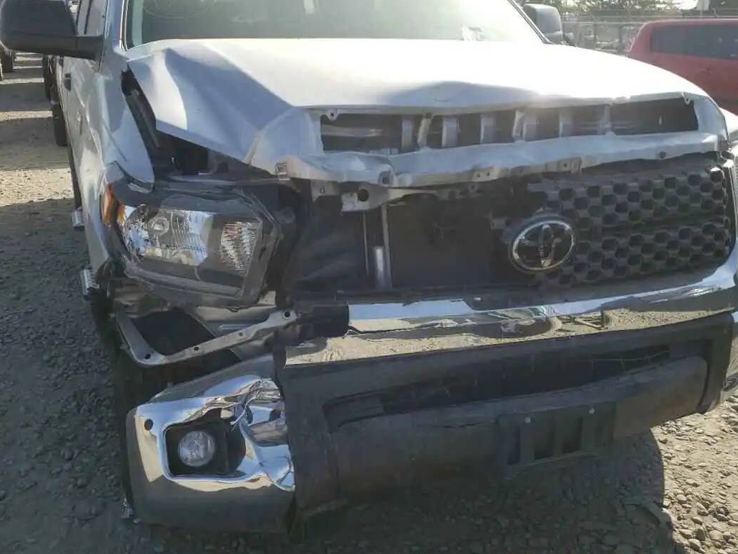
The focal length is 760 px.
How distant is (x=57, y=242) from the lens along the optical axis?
549 centimetres

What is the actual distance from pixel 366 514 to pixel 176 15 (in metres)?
1.97

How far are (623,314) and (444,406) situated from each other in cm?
57

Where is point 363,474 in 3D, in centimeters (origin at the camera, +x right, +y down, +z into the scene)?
(-1, 49, 190)

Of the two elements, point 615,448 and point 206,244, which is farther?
point 615,448

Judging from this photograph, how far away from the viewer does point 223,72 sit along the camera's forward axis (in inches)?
86.2

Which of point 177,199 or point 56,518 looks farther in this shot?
point 56,518

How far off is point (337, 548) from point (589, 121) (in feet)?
4.97

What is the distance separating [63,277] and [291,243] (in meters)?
3.34

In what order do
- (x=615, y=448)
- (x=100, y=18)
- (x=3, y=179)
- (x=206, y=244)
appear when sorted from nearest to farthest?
1. (x=206, y=244)
2. (x=615, y=448)
3. (x=100, y=18)
4. (x=3, y=179)

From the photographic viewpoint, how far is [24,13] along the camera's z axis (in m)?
2.86

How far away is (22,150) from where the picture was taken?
9.48m

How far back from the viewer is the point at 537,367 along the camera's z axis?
2.06 metres

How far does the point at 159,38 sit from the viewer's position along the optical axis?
2.79 metres

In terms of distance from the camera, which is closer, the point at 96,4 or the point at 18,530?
the point at 18,530

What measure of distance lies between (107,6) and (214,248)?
1.71 metres

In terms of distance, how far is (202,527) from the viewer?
198cm

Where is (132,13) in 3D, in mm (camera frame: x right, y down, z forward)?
(-894, -997, 2914)

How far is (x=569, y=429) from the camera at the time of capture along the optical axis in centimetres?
202

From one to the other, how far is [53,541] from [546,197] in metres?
1.84

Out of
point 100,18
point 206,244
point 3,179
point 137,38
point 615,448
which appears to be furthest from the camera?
point 3,179

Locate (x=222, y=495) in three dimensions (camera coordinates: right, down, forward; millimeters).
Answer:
(-362, 539, 1907)

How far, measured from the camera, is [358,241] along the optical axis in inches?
80.3
